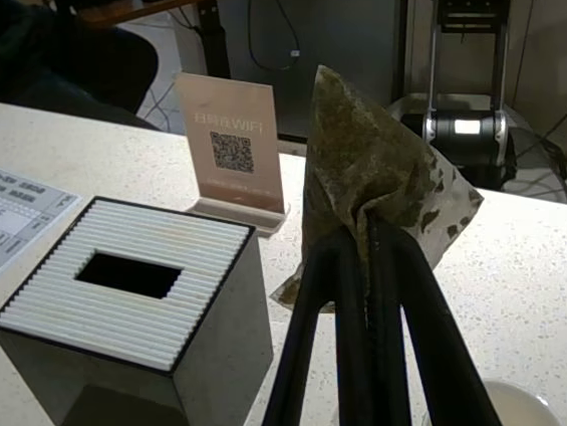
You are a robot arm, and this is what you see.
- distance from camera to the surface at (x=325, y=268)? No need to be exact.
- 121 millimetres.
- Locate the brownish pyramid tea bag and estimate the distance from the camera (mm). Not visible? Then just say 'absent'.
- (x=372, y=156), 123 millimetres
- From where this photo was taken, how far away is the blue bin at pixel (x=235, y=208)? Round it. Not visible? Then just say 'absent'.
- absent
